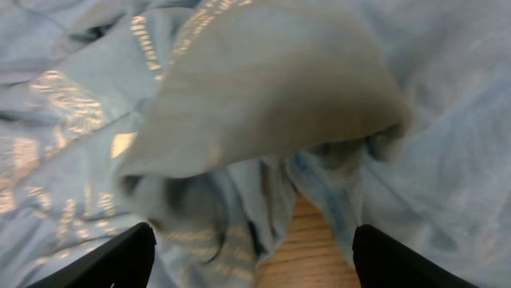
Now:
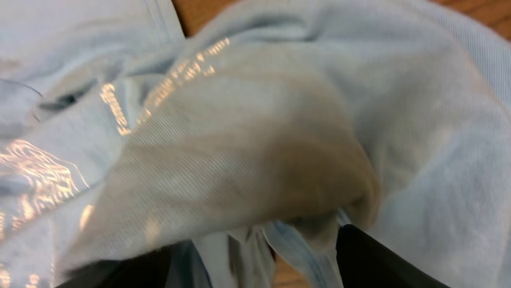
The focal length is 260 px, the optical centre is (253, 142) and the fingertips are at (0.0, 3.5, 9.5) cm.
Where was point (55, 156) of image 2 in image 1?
[86, 89]
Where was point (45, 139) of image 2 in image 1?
[77, 71]
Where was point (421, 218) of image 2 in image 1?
[436, 159]
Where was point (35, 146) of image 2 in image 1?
[68, 77]
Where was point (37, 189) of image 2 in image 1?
[68, 121]
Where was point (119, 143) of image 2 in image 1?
[148, 78]
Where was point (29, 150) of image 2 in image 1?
[60, 81]
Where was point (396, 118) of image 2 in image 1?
[431, 58]
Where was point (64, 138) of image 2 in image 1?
[95, 71]
